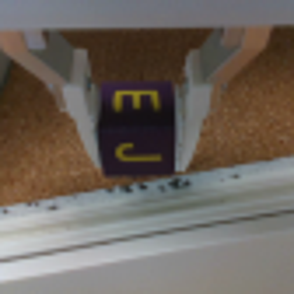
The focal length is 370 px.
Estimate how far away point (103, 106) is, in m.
0.179
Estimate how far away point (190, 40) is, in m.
0.367
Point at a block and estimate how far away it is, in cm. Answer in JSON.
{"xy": [134, 127], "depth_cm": 17.0}
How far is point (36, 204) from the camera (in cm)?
23.1
